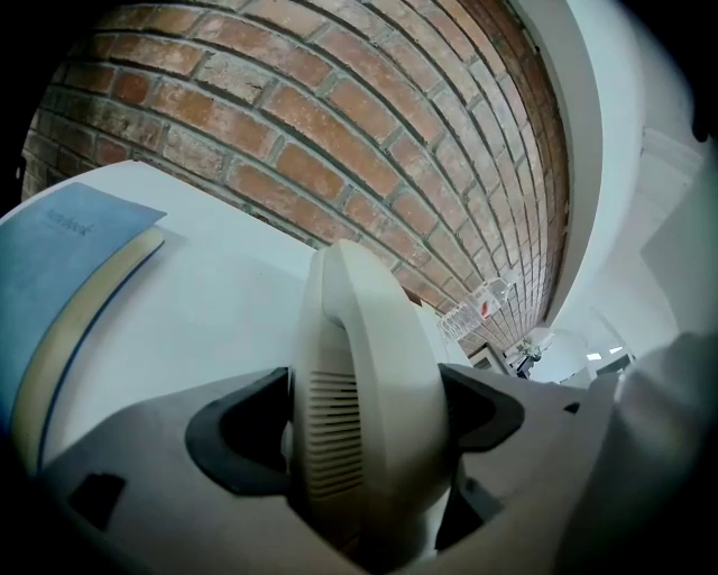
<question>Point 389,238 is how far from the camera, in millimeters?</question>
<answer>331 mm</answer>
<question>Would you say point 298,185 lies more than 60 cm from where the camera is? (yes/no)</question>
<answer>no</answer>
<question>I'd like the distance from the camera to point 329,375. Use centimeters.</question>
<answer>8.5 cm</answer>
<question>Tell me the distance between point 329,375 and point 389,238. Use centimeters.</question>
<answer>29.5 cm</answer>
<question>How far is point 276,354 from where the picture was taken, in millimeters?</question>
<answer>116 mm</answer>
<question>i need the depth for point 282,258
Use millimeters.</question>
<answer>208 mm</answer>
